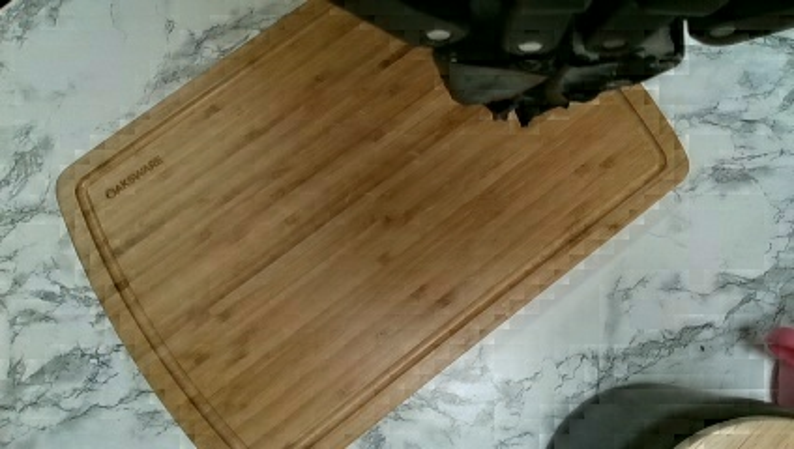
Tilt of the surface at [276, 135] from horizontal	2 deg
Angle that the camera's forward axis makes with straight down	13 deg
